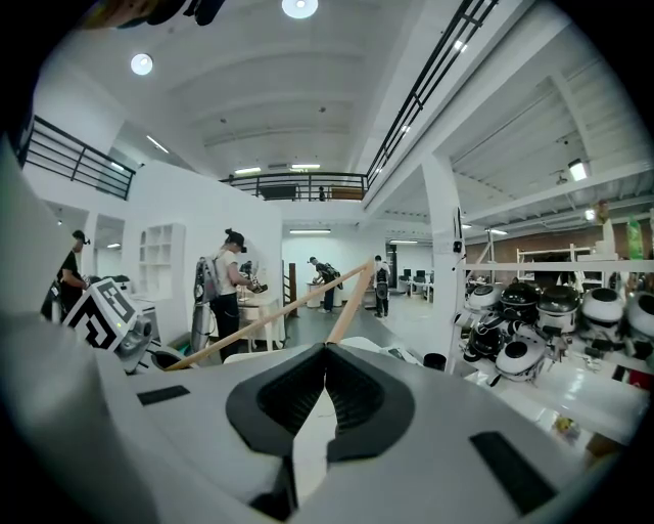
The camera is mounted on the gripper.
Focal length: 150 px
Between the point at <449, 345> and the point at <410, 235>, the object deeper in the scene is the point at <410, 235>.
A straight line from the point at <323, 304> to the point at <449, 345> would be 3.55 m long.
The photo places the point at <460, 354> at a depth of 1.10 m.
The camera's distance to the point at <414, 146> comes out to 1.48 m.
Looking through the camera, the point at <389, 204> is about 2.76 m away.
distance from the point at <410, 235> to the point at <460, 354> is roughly 4.39 m
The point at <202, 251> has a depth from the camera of 1.93 m.
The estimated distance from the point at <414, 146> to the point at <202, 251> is 3.21 m.
